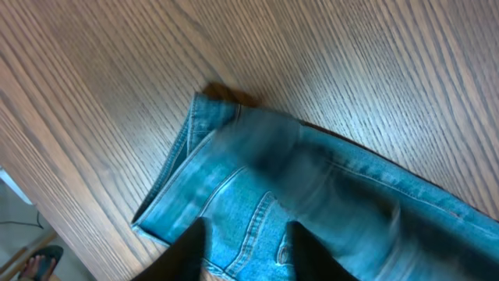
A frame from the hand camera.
How far is the denim at (259, 172) displaced sideways from the gripper fingers in mm? Return JSON. Count right as positive.
Answer:
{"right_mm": 8}
Question for the scene: gripper goes 50 mm ahead in its facing direction — is the denim at (259, 172) still beyond it? Return JSON.
Answer:
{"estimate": true}
